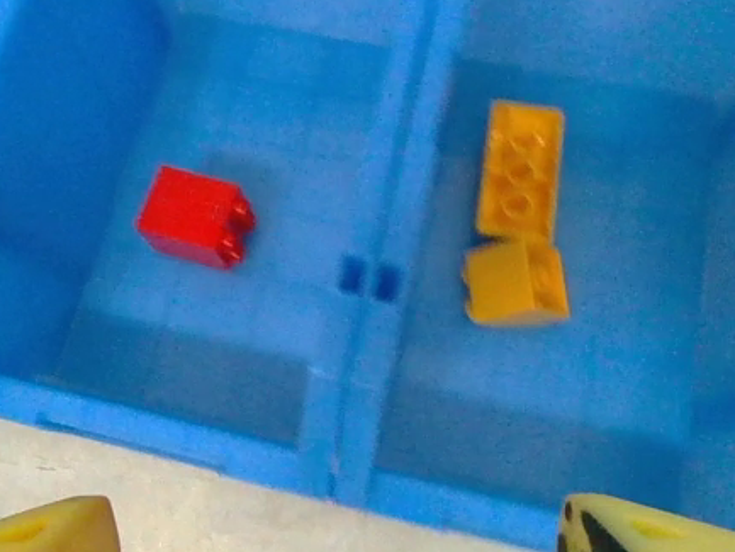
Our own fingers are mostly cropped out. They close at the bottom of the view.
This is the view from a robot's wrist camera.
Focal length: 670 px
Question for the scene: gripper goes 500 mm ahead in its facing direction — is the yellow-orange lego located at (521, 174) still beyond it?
Nope
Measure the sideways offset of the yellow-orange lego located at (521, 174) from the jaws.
85 mm to the right
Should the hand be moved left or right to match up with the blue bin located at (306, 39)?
Left
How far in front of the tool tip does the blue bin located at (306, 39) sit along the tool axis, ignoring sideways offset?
299 mm
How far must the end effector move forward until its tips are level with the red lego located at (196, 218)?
204 mm
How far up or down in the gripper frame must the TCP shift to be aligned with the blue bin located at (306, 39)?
31 mm up
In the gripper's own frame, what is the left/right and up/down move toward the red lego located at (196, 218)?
59 mm to the left, then 32 mm down
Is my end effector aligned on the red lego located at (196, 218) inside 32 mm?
Nope
